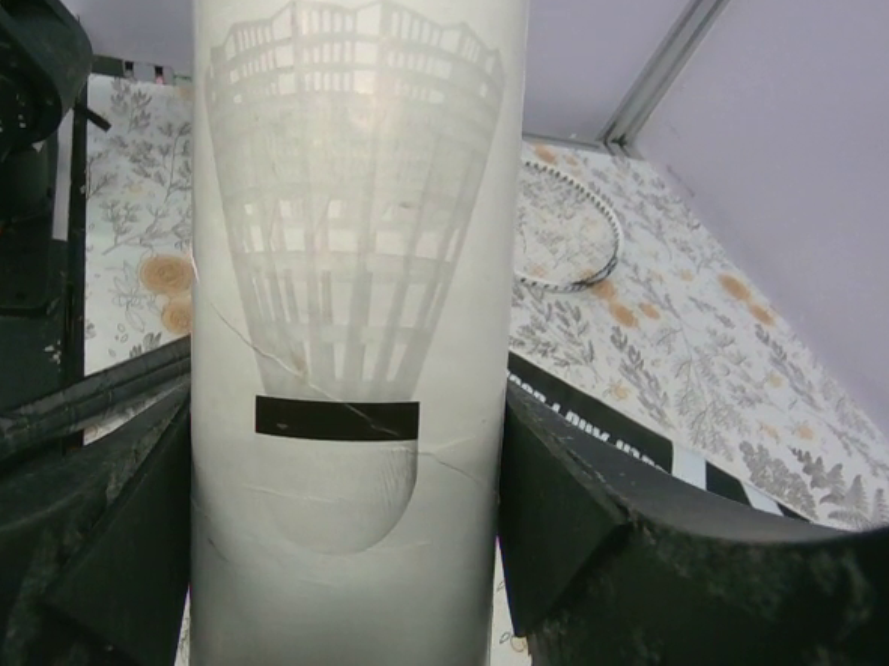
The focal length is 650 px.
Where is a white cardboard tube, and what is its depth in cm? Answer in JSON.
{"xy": [358, 60], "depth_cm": 9.4}
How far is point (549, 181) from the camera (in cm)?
73.8
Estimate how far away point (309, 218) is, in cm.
9.7
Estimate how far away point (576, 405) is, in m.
0.475
